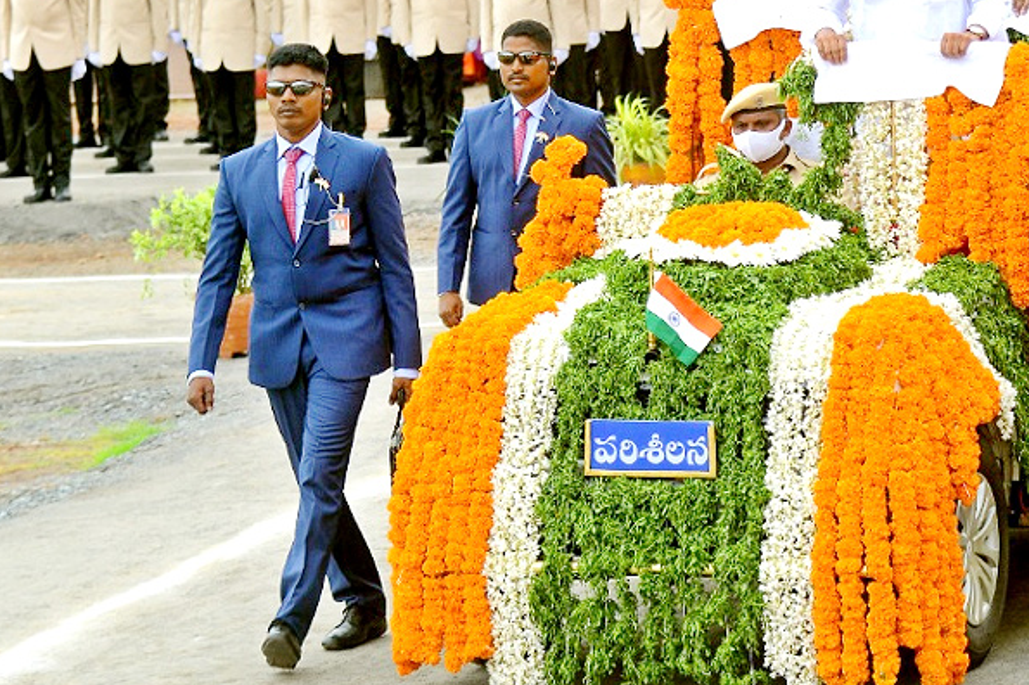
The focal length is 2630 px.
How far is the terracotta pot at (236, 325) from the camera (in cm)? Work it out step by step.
Edge pixels: (239, 293), (233, 357)
Real size ~ 35.0 cm
Size in pixels = sqrt((239 - 233)**2 + (357 - 293)**2) = 64 px
Distance from the camera = focal length * real size / size in pixels = 2630 * 35.0 / 64 = 1438.3 cm
